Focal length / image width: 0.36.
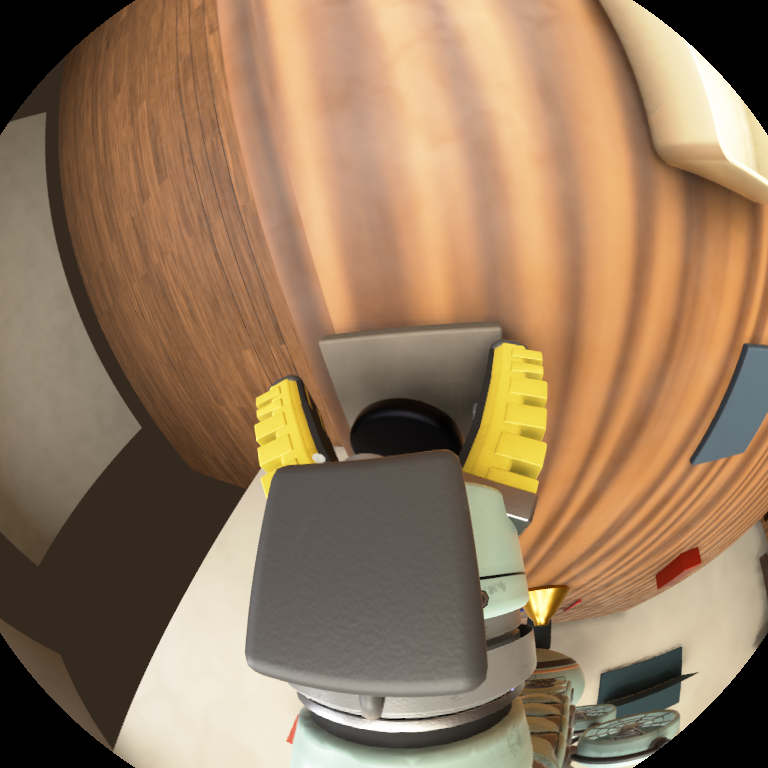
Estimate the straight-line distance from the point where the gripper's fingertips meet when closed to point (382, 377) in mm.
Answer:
27

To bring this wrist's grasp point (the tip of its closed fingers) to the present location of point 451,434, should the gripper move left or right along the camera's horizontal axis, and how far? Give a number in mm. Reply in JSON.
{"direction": "right", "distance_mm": 24}

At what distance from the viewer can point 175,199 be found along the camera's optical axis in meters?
1.069

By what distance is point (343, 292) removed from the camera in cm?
14.2

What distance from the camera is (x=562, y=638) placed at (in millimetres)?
607

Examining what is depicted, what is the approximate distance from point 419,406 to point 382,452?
0.112ft

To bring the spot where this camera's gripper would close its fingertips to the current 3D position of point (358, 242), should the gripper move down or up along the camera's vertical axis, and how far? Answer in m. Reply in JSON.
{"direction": "up", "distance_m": 0.072}

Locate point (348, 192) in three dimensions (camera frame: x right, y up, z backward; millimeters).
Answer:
(-17, 91, -109)

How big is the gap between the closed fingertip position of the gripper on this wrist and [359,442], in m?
0.034

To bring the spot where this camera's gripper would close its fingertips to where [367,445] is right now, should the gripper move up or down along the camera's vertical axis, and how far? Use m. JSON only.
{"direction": "down", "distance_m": 0.029}

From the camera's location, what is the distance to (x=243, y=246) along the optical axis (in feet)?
3.916

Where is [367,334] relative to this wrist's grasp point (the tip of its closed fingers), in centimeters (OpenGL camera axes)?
(-1.5, 2.9, -1.5)

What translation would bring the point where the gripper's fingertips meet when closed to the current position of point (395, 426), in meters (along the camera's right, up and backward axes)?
(-0.001, -0.017, 0.006)

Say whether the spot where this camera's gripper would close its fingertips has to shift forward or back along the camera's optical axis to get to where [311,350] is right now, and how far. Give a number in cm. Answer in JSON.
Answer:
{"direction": "forward", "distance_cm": 4.0}

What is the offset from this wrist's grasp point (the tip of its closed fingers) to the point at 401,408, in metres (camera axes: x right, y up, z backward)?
(0.001, -0.008, 0.010)

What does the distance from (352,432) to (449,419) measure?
0.158ft

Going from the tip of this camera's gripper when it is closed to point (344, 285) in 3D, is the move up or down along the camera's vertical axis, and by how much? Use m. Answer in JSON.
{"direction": "up", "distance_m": 0.055}

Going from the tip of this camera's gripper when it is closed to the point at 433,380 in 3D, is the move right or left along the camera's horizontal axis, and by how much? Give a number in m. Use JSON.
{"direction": "right", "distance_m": 0.020}

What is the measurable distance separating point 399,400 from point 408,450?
2.6cm

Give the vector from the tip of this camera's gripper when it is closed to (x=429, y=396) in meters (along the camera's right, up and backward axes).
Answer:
(0.019, -0.005, -0.025)
